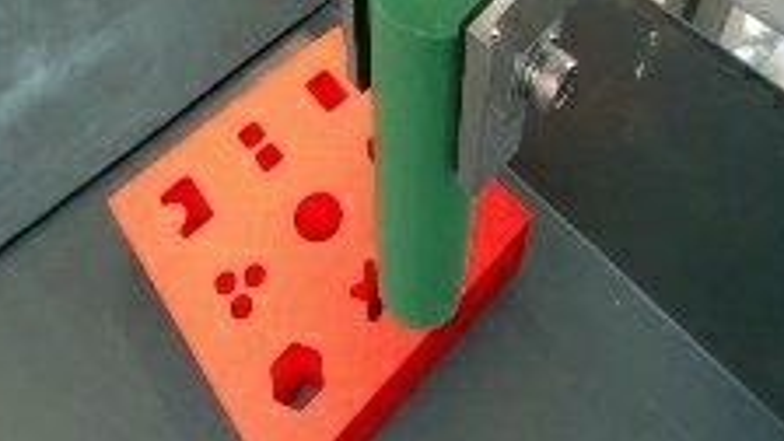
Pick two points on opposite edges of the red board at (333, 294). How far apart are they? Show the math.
Physical span ~ 23.7 cm
Edge pixels: (176, 146), (421, 376)
Span in pixels = sqrt((421 - 176)**2 + (376 - 146)**2) = 336 px
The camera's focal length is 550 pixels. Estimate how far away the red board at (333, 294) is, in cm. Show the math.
Depth = focal length * physical span / span in pixels = 550 * 23.7 / 336 = 38.8 cm
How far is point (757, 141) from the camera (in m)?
0.339
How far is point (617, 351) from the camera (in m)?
0.409
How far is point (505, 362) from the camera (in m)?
0.406
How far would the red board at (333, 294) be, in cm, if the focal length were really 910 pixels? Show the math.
Depth = focal length * physical span / span in pixels = 910 * 23.7 / 336 = 64.2 cm
